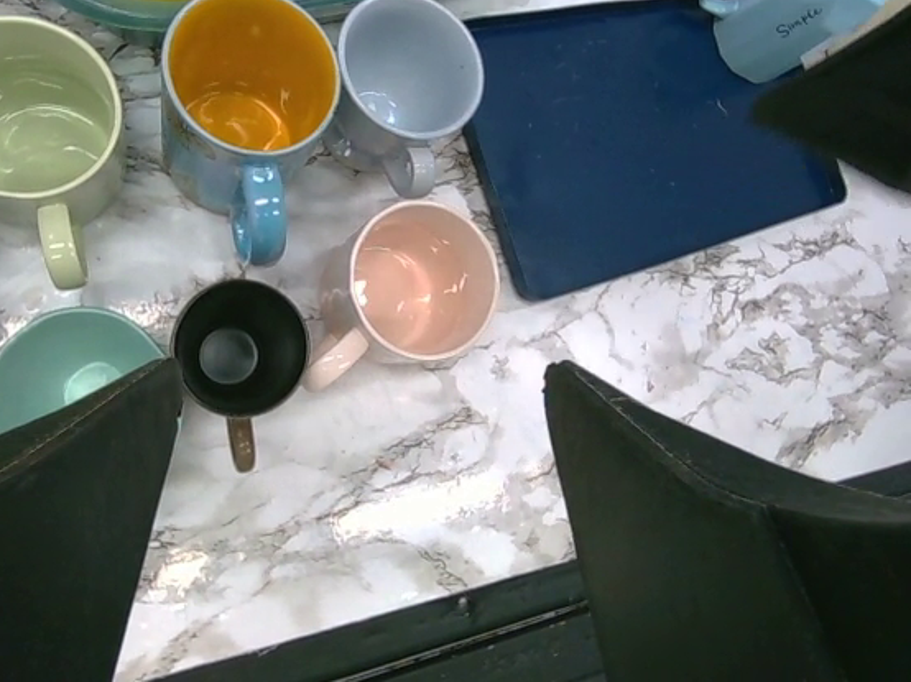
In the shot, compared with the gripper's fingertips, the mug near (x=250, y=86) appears higher.
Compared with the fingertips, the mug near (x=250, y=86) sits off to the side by 78 mm to the left.
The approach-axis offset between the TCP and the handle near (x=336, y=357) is 109 mm.
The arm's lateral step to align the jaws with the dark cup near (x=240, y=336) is 83 mm to the left.
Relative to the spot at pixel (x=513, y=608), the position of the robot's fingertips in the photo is higher.
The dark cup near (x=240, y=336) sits 389 mm from the camera.
